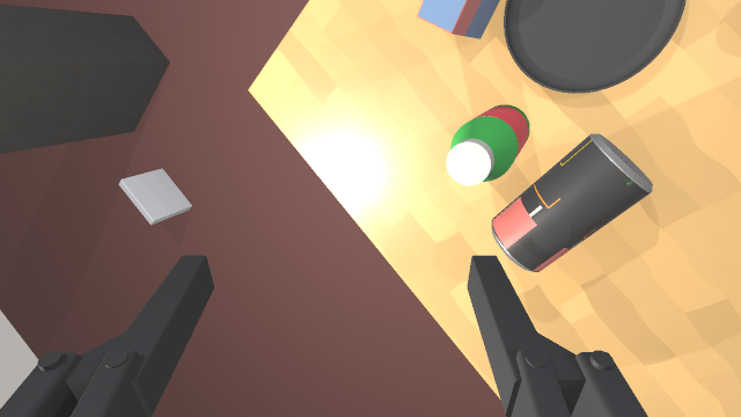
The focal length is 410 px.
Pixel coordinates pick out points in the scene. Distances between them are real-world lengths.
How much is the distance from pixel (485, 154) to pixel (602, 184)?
0.119 m
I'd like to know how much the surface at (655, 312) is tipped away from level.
0 deg
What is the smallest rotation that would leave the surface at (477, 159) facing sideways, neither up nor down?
90 deg
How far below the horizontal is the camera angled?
58 deg
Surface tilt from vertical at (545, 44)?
90 deg
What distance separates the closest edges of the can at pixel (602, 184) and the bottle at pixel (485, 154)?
0.029 m
